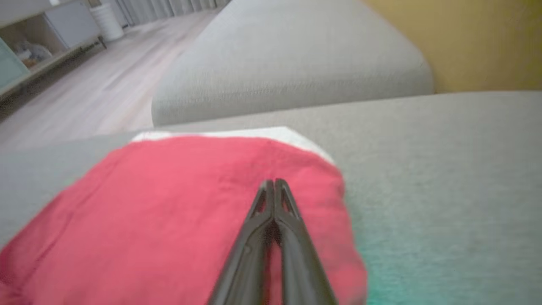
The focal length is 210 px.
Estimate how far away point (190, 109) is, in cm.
38.8
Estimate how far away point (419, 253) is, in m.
0.11
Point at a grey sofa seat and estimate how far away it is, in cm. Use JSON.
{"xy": [285, 54], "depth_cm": 38.5}
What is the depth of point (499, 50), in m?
0.29
